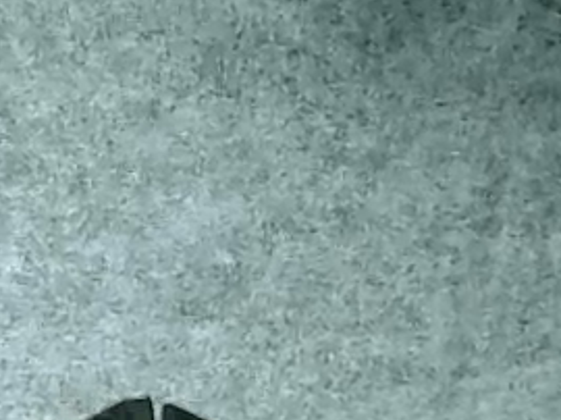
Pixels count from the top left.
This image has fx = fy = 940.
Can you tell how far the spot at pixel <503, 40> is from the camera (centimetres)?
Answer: 20.6 cm
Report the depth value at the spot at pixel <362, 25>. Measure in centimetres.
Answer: 20.5 cm
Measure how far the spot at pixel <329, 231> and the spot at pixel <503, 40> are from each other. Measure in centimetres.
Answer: 5.5 cm
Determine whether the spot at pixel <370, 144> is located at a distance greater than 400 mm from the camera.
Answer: no
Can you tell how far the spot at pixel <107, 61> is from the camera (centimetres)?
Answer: 20.6 cm
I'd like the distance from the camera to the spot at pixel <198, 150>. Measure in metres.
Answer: 0.211 m
